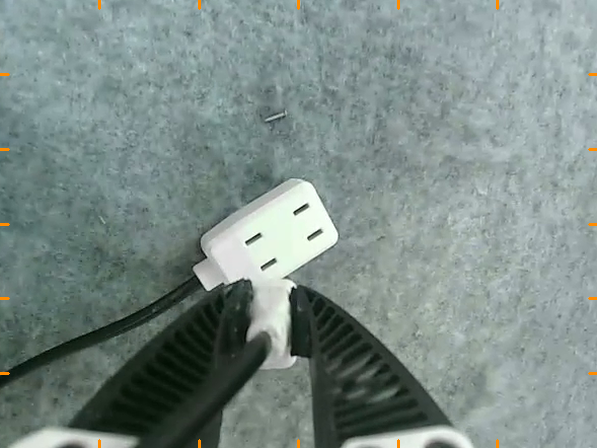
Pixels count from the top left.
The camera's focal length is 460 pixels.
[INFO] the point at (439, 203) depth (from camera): 0.22 m
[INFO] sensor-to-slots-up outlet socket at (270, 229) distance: 0.17 m
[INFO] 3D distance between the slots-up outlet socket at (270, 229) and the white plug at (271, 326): 0.06 m
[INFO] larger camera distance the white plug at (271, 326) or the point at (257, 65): the point at (257, 65)
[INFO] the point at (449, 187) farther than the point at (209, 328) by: 0.11 m
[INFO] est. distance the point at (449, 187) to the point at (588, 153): 0.09 m
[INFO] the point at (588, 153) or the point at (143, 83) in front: the point at (143, 83)
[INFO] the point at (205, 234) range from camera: 0.18 m
